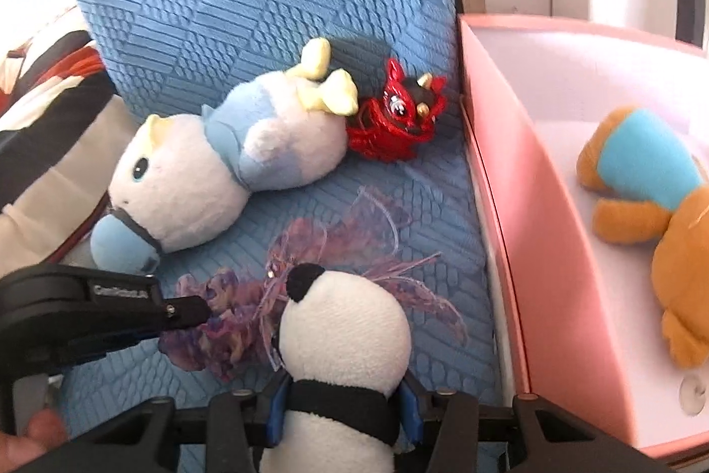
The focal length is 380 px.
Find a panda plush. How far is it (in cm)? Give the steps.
Pixel: (345, 328)
Opposite edges: (286, 371), (397, 386)
Size in the image = sqrt((397 - 286)**2 + (386 - 371)**2) = 112 px
Actual size ~ 3.6 cm
Distance = focal length * actual size / size in the image = 380 * 3.6 / 112 = 12.2 cm
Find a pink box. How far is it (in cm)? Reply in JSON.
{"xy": [500, 176], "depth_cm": 21.4}
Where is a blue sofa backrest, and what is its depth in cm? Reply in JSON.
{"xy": [259, 21], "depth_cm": 27.3}
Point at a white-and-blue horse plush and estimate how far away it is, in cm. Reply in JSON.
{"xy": [214, 176], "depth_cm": 28.3}
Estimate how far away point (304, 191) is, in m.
0.33
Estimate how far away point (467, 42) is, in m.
0.24
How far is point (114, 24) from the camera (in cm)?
25.8
